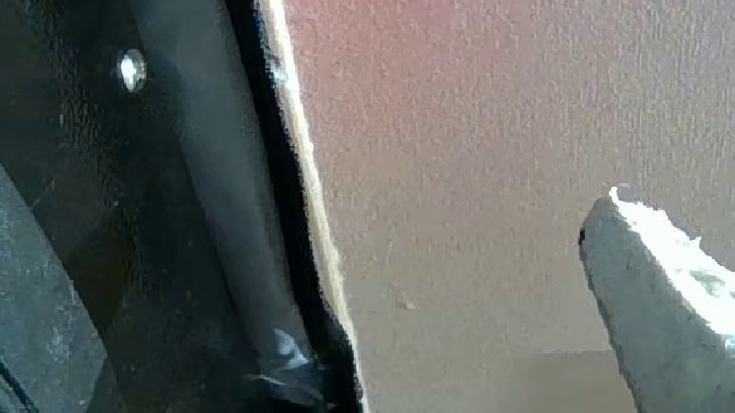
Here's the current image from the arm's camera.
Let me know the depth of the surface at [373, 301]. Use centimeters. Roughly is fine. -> 58cm.
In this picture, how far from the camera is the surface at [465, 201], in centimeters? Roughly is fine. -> 50cm.
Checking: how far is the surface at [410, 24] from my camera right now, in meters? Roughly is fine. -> 0.43m.
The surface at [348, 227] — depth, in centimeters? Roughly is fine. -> 54cm.
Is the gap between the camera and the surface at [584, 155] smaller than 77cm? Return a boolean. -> True
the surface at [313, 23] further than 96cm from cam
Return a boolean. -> False
